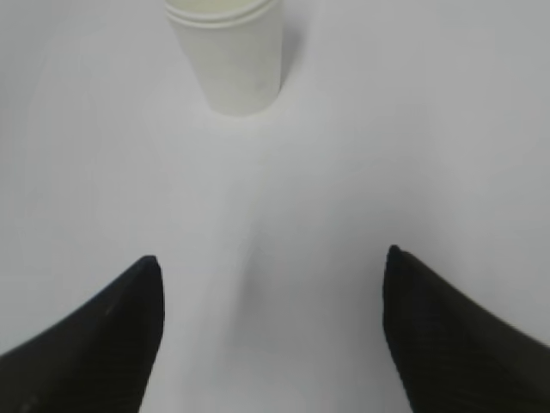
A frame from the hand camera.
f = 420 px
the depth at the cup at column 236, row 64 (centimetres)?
23.3 centimetres
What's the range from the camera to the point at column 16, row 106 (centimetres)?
30.5 centimetres
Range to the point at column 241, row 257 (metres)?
0.238 metres
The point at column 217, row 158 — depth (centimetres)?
27.0 centimetres
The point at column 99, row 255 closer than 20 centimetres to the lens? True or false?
false
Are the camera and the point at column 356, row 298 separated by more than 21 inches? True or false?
false
